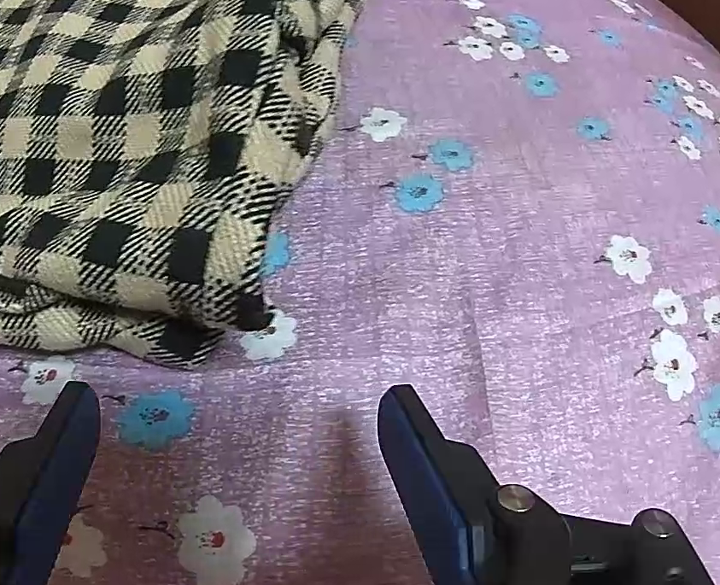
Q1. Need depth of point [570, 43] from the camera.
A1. 30.7 cm

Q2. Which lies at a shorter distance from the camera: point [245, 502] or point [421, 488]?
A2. point [421, 488]

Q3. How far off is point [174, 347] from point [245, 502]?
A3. 5.0 cm

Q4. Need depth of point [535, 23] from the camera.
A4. 31.9 cm

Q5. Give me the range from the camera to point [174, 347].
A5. 14.6 cm

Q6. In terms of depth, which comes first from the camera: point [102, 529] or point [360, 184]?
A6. point [102, 529]

